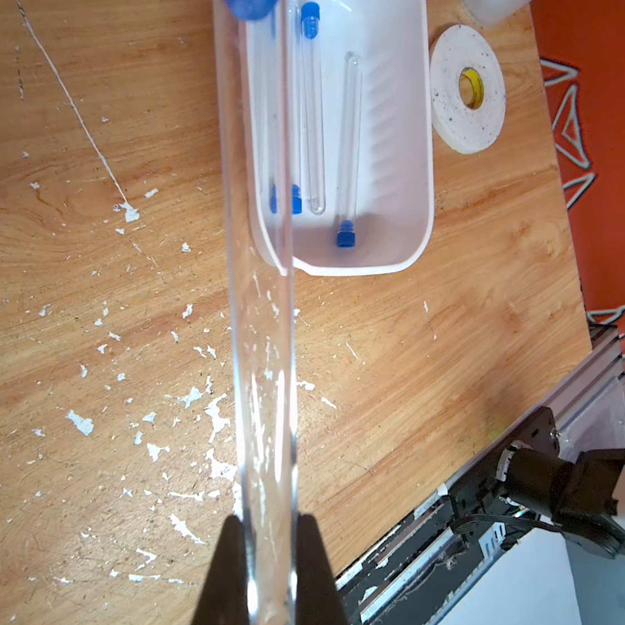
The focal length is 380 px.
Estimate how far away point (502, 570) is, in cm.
46.6
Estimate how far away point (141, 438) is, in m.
0.273
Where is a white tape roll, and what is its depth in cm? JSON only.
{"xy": [462, 54], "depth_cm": 40.1}
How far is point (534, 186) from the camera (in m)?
0.480
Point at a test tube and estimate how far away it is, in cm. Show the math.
Location: (351, 103)
Endpoints: (344, 247), (353, 53)
Span in pixels = sqrt((353 - 344)^2 + (247 - 53)^2) = 194 px
Real span: about 16.6 cm
Depth = focal length * real span / span in pixels = 380 * 16.6 / 194 = 32.5 cm
